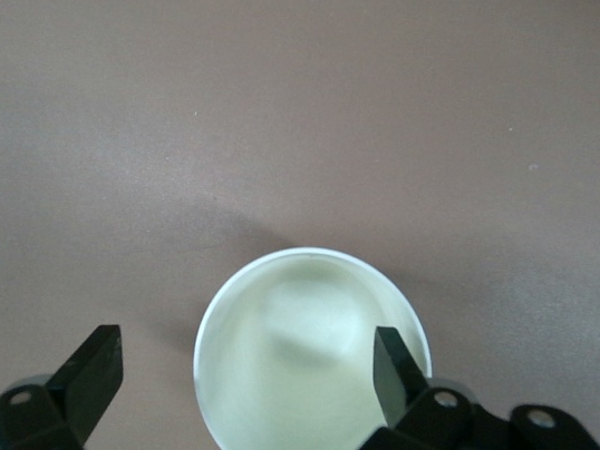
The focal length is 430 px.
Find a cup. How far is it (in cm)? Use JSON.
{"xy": [287, 333], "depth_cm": 20.4}
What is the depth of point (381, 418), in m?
0.16
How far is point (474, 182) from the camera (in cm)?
22.1
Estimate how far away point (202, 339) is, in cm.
15.8
